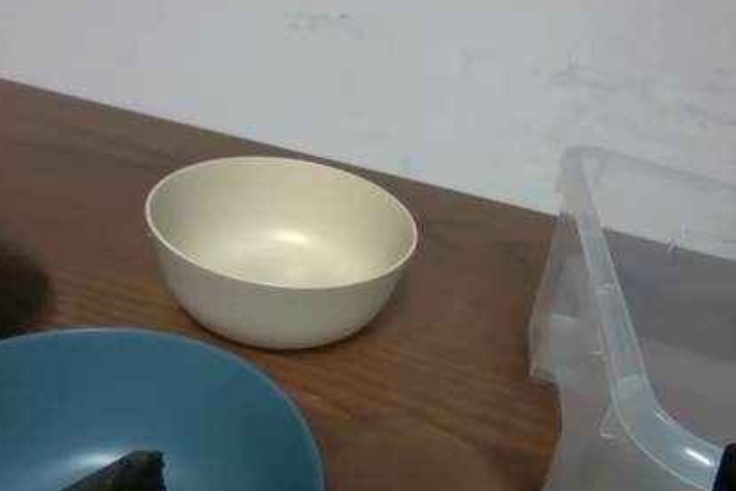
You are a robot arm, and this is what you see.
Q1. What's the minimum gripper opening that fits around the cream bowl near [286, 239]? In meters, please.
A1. approx. 0.148 meters

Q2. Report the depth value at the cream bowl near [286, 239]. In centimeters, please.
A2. approx. 43.8 centimeters

